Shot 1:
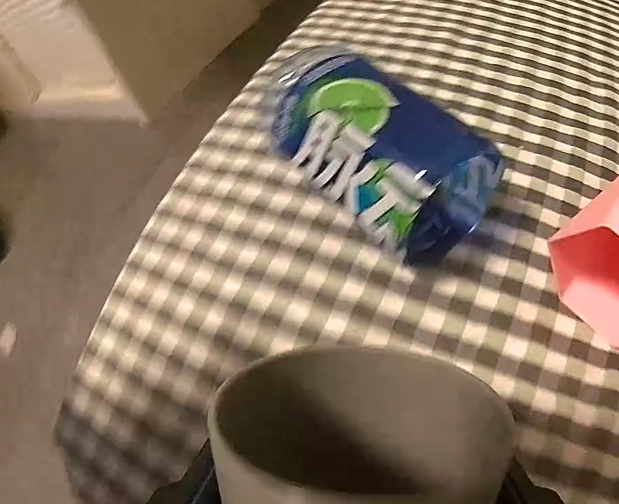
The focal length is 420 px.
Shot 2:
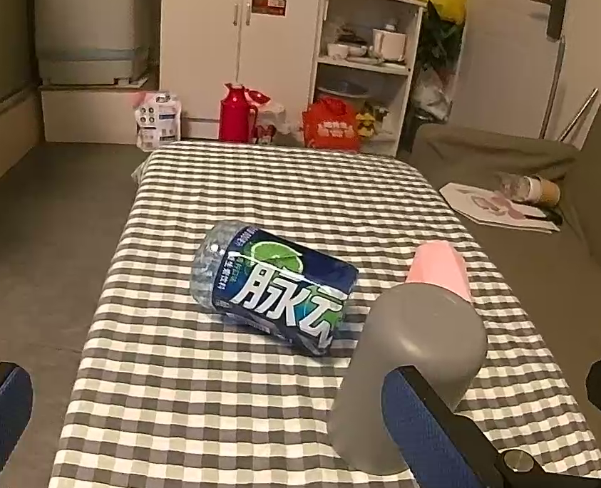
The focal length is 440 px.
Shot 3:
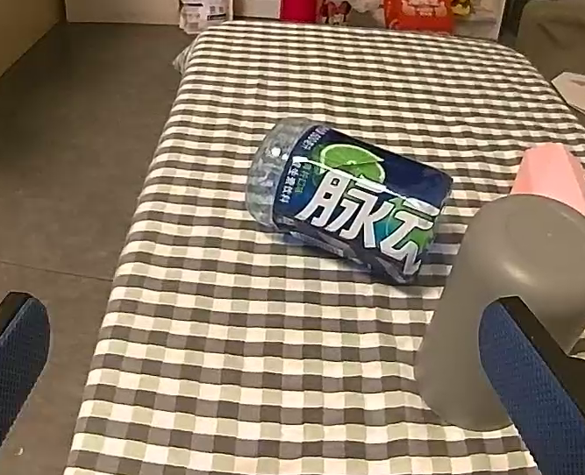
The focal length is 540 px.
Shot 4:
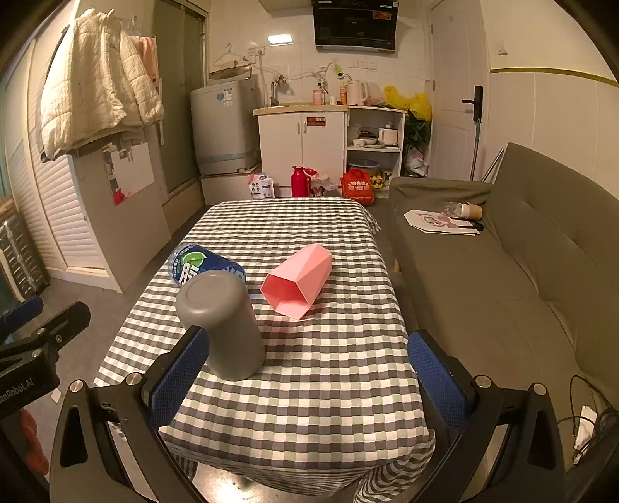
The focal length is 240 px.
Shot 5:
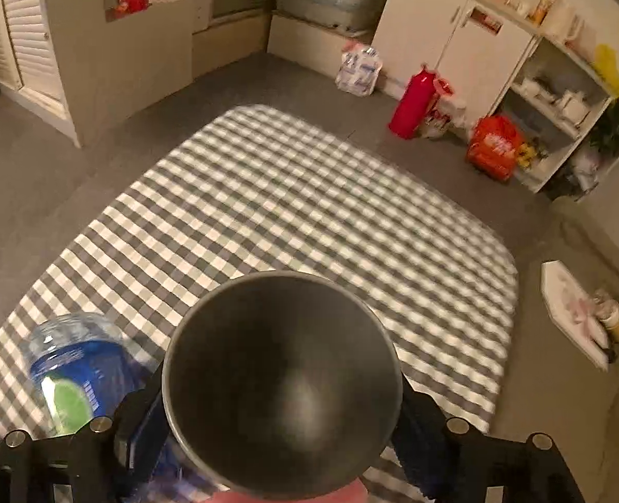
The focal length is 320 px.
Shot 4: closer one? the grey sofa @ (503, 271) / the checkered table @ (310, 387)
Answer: The checkered table.
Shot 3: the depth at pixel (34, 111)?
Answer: Approximately 136.6 centimeters.
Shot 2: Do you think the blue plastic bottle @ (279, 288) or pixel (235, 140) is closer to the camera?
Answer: The blue plastic bottle @ (279, 288).
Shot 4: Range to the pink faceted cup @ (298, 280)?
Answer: Approximately 26.3 centimeters.
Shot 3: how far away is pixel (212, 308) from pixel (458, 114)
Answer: Approximately 30.8 centimeters.
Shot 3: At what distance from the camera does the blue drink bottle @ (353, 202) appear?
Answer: Approximately 29.2 centimeters.
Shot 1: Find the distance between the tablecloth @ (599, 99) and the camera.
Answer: Approximately 23.2 centimeters.
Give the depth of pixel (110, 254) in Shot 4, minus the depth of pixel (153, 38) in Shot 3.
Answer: -81.4 centimeters.
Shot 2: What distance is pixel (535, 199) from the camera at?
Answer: Approximately 115.9 centimeters.
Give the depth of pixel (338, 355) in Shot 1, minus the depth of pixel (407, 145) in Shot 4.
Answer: -175.8 centimeters.
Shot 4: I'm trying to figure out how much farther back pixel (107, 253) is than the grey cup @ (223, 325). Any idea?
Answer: Approximately 74.2 centimeters.
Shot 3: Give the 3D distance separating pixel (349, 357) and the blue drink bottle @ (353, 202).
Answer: Approximately 8.3 centimeters.
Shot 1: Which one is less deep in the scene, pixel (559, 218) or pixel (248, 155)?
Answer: Pixel (559, 218).
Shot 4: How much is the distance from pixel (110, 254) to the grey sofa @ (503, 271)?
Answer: Approximately 179.7 centimeters.
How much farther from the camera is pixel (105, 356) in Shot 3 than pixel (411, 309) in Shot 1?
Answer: 7.9 centimeters.
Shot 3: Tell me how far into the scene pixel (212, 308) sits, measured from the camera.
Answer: Approximately 29.7 centimeters.
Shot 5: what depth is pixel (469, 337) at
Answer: Approximately 25.9 centimeters.
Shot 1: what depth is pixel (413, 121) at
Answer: Approximately 15.9 centimeters.
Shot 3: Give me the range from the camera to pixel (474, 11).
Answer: Approximately 198.9 centimeters.
